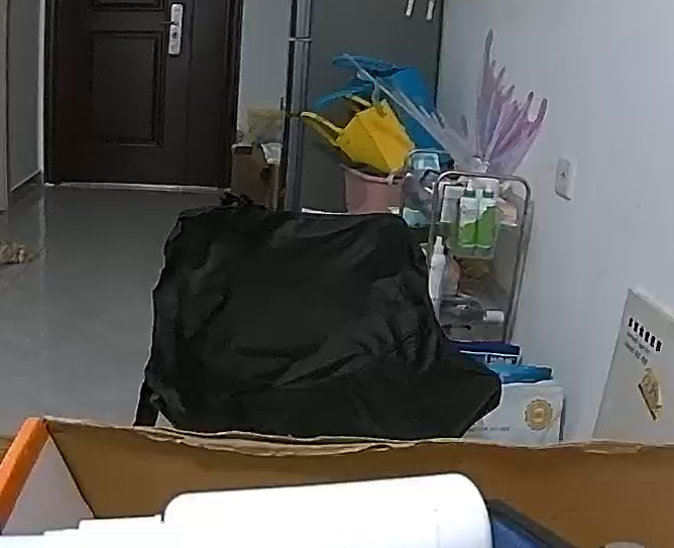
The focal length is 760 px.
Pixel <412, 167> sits 2.12 m from the camera.
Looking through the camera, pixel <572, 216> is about 1.63 m away.
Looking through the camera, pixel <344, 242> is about 1.38 m away.
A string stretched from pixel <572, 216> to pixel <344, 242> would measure 0.57 m.
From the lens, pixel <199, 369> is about 1.23 m away.
